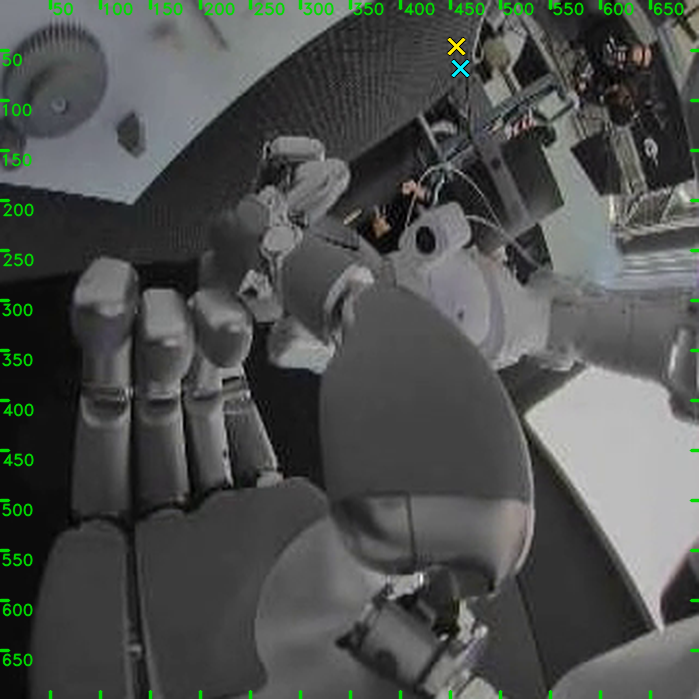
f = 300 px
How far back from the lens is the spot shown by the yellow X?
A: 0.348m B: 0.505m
A
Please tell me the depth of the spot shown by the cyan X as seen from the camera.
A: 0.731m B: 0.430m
B
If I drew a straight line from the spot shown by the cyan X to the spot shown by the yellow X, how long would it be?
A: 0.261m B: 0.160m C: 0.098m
C
